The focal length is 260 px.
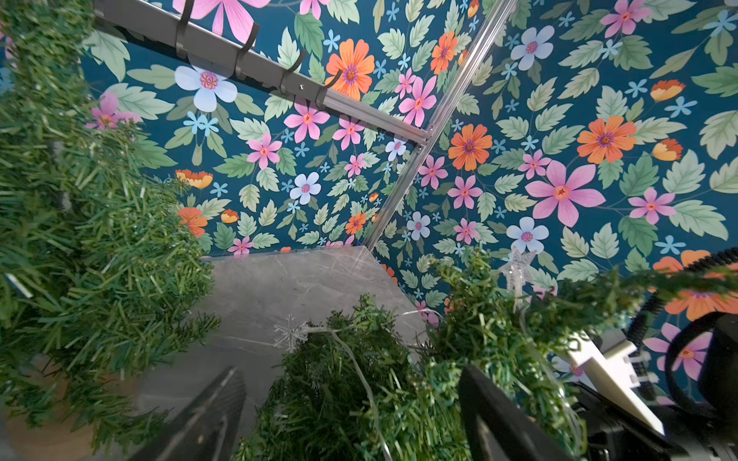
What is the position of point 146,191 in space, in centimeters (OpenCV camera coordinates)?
(-16.2, -3.0, 19.9)

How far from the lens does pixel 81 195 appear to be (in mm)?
175

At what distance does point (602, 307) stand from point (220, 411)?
0.164 meters

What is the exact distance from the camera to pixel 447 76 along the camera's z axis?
694 millimetres

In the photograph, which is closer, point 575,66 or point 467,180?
point 575,66

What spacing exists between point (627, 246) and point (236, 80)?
0.796 metres

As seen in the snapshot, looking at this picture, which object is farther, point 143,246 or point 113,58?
point 113,58

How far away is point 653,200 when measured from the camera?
1.604 ft

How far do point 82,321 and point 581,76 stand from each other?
85.7 centimetres

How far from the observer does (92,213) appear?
17.6cm

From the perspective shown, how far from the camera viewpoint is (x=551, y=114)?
594 millimetres

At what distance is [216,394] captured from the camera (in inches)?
3.07

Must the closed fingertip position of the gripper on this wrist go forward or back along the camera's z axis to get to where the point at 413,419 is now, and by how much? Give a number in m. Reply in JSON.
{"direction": "forward", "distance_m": 0.067}

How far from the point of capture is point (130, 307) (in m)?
0.198

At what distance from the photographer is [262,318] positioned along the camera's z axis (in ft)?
1.757

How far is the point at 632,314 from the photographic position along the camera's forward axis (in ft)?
0.390

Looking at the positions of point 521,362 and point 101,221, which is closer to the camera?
point 521,362

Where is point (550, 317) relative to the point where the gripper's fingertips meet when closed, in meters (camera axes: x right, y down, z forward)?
(0.102, -0.008, 0.041)

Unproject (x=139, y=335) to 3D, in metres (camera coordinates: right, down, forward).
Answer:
(-0.175, 0.078, 0.208)

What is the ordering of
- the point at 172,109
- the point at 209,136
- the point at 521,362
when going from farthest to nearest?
the point at 209,136 → the point at 172,109 → the point at 521,362

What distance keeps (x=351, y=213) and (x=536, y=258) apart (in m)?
0.518

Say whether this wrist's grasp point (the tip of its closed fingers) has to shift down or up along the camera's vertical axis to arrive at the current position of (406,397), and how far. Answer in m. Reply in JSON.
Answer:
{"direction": "down", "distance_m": 0.051}

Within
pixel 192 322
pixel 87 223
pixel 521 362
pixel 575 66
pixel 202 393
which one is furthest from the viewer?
pixel 575 66

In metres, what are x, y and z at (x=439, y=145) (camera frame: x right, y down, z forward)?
(0.254, -0.249, 0.793)

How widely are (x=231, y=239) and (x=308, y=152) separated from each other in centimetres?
27.0

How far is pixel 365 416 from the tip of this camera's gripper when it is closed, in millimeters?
94

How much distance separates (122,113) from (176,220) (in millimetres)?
300
